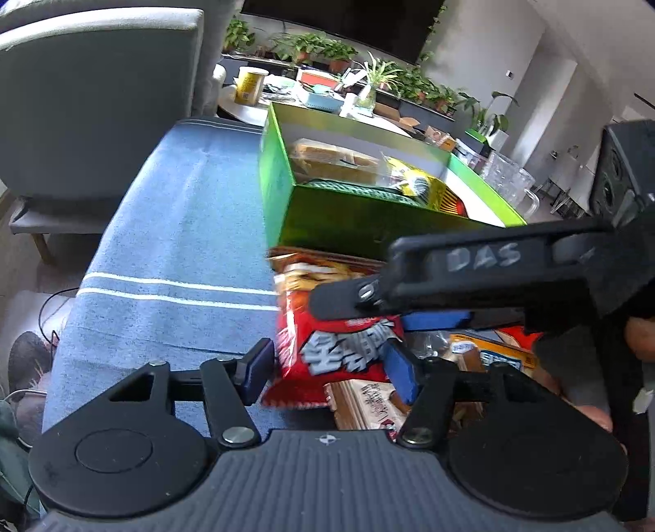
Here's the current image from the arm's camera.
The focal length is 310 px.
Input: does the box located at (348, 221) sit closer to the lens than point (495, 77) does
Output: Yes
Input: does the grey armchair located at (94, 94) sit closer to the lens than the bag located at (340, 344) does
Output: No
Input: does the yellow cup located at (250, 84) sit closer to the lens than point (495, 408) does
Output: No
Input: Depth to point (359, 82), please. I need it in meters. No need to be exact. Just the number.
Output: 1.17
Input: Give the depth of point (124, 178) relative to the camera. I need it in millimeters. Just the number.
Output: 542
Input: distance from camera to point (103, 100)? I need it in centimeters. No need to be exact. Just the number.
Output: 34
